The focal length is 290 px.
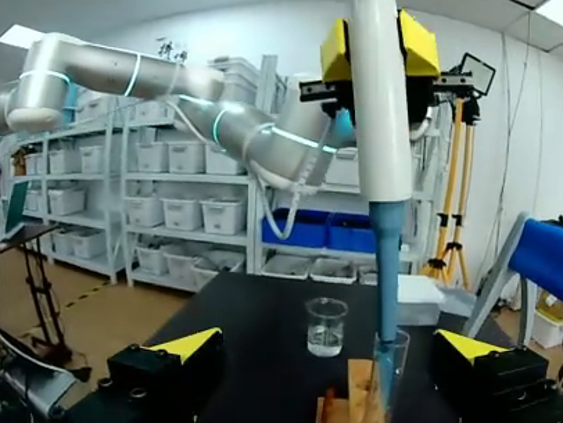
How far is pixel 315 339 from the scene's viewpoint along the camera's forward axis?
1.418ft

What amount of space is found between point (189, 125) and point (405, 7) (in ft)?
8.179

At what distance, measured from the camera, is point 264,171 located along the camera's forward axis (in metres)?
0.420

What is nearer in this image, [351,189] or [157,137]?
[351,189]

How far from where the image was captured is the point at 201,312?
1.837 feet

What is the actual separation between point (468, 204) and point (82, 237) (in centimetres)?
359.8

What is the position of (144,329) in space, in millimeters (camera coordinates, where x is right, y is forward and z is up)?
(-935, 1680, -746)

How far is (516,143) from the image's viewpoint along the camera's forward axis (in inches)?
76.92

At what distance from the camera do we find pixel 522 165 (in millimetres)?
1967

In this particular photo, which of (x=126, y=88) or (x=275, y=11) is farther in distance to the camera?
(x=275, y=11)

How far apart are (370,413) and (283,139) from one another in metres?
0.338

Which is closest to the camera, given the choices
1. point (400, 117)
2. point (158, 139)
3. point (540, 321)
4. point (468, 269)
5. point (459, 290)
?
point (400, 117)

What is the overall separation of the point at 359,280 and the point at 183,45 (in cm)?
267.7

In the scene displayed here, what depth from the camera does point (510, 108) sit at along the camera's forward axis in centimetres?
191.6

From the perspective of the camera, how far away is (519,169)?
1978 millimetres

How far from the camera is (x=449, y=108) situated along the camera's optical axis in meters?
1.668

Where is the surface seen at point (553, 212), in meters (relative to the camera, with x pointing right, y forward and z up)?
(2.634, 1.938, 0.043)

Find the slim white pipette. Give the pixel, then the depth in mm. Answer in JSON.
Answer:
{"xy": [379, 115], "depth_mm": 116}
